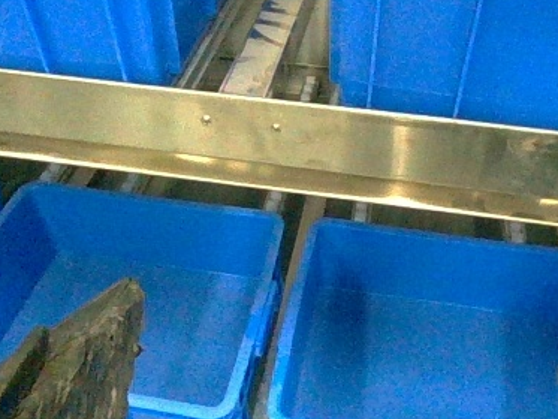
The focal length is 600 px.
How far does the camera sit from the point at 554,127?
0.42 m

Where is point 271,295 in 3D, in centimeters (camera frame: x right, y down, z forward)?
(-0.9, 11.7, 82.9)

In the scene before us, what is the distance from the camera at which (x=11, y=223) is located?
0.91m

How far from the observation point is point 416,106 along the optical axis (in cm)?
44.2

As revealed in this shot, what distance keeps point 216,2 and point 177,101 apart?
18.3cm

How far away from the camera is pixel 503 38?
386 mm

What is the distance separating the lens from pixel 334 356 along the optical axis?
86.3cm

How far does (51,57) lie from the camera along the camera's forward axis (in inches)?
18.93

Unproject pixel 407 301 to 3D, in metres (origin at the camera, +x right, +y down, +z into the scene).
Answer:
(0.196, 0.139, 0.902)

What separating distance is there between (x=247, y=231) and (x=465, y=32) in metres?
0.55

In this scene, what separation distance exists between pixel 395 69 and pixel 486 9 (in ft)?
0.26

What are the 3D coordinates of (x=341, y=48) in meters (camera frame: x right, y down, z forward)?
(0.046, -0.117, 0.428)

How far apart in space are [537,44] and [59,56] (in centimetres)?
36.0

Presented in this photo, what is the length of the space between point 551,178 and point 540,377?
547mm

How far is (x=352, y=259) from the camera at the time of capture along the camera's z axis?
893mm

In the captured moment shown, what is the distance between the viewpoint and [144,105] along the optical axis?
0.43 m

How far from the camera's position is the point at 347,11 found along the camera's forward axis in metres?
0.40

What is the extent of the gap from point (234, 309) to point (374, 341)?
0.21 metres
